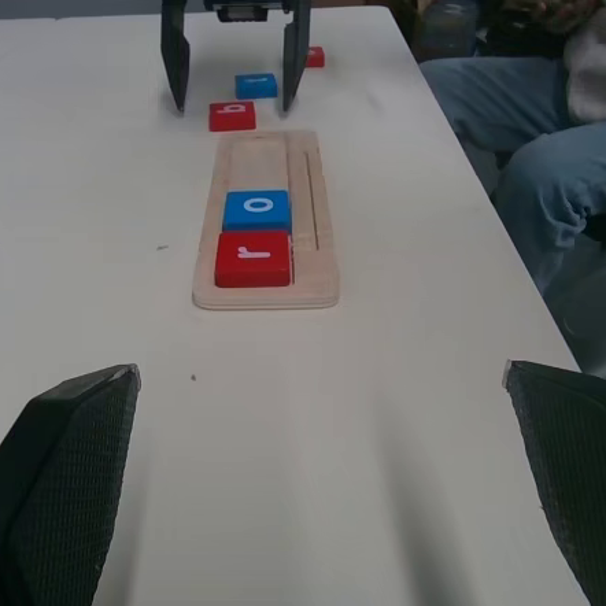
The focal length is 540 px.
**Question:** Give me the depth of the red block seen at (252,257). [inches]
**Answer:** It's 9.2 in away.

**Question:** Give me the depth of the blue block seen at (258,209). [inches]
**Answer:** It's 10.4 in away.

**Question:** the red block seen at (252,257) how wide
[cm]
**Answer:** About 3.1 cm across.

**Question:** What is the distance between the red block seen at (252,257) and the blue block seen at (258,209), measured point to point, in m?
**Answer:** I get 0.040 m.

